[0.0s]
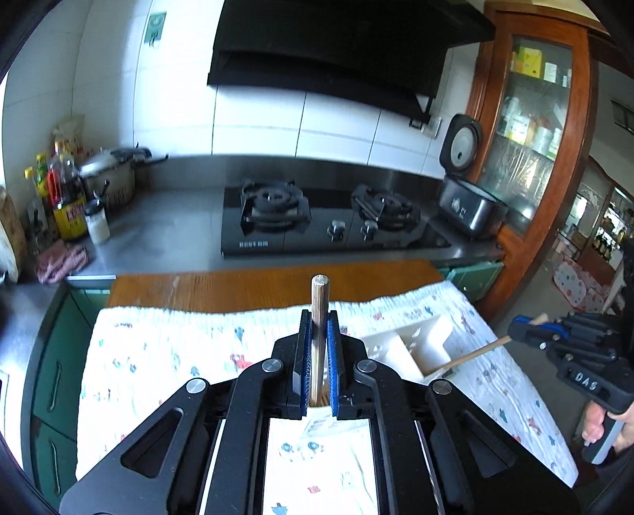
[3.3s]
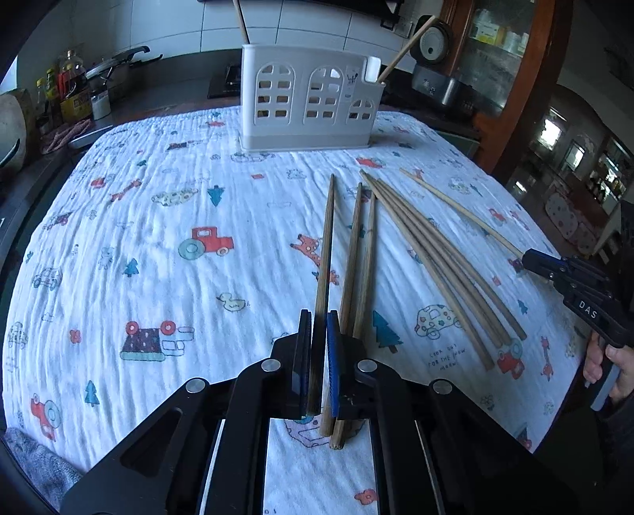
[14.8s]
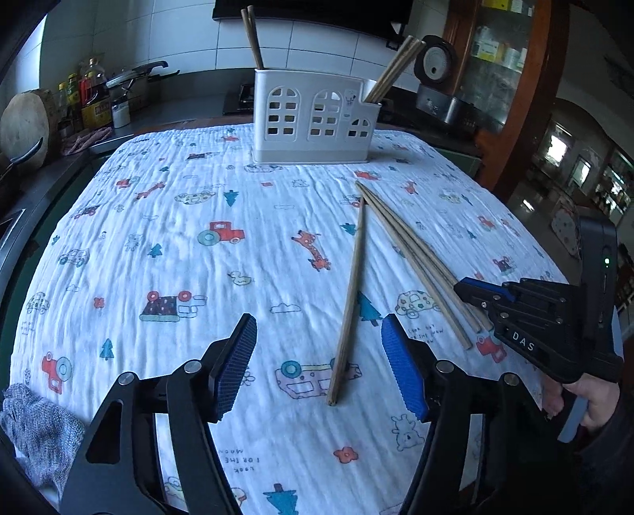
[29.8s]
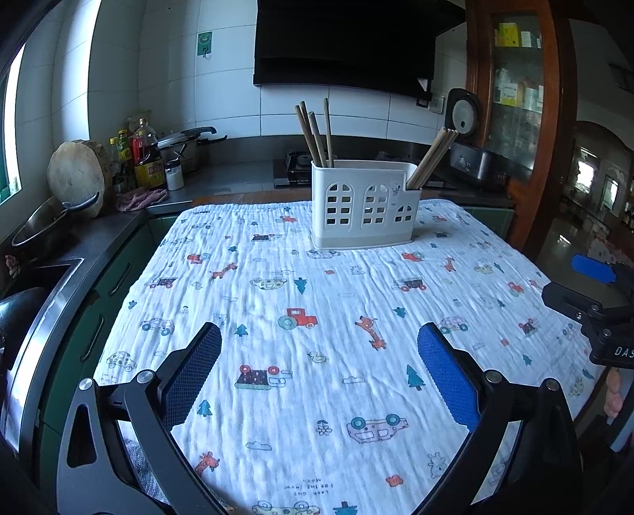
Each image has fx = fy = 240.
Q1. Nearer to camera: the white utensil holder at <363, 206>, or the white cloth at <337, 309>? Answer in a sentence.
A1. The white cloth is in front.

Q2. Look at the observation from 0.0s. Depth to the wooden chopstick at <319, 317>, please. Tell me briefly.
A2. 0.107 metres.

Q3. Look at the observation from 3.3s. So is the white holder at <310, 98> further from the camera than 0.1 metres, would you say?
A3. yes

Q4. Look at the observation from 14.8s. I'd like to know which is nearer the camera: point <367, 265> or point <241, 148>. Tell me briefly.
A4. Looks like point <367, 265>.

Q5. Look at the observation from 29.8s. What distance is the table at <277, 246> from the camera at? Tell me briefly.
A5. Somewhere near 0.429 metres.

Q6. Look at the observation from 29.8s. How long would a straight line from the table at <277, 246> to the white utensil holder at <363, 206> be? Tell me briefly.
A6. Best guess: 0.163 metres.

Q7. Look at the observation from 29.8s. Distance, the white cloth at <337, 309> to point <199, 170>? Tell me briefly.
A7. Just about 1.007 metres.

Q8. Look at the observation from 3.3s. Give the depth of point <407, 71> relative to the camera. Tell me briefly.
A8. Approximately 1.014 metres.

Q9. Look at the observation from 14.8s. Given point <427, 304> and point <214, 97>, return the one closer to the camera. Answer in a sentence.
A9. The nearer one is point <427, 304>.

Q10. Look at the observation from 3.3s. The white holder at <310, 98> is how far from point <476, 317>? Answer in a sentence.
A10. They're about 0.296 metres apart.

